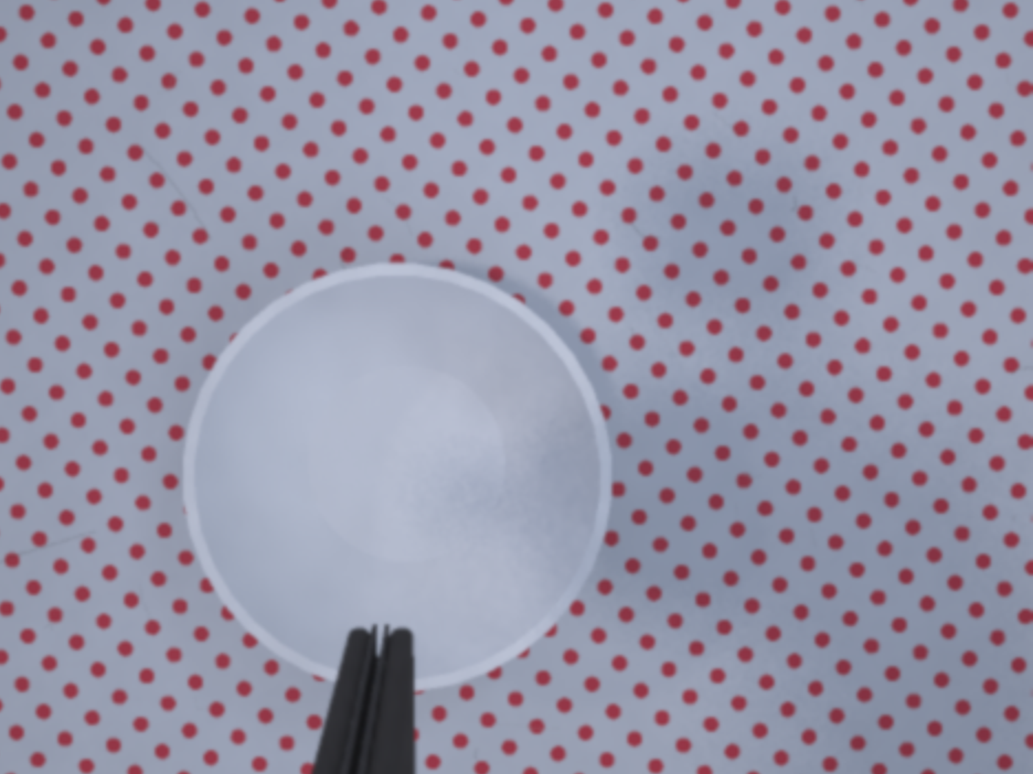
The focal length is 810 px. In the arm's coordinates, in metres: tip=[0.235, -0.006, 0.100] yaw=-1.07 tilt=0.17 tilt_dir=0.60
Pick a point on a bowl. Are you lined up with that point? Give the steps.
Bowl: pixel (398, 470)
Where the gripper would land: (432, 518)
Error right in the picture ≈ -0.010 m
Error up in the picture ≈ 0.013 m
Picture right, in the arm's axes = (cos(yaw), sin(yaw)) = (cos(-1.07), sin(-1.07)) = (0.480, -0.877)
Picture up, in the arm's axes = (-sin(yaw), cos(yaw)) = (0.877, 0.480)
Move = error right * picture right + error up * picture up = -0.010 * (0.480, -0.877) + 0.013 * (0.877, 0.480) = (0.007, 0.015) m
Goal = tip + move = (0.235, -0.006) + (0.007, 0.015) = (0.242, 0.009) m
Distance to move = sqrt(0.007^2 + 0.015^2) = 0.017 m
Lined up (within 0.02 m)? 0.017 < 0.02, so yes
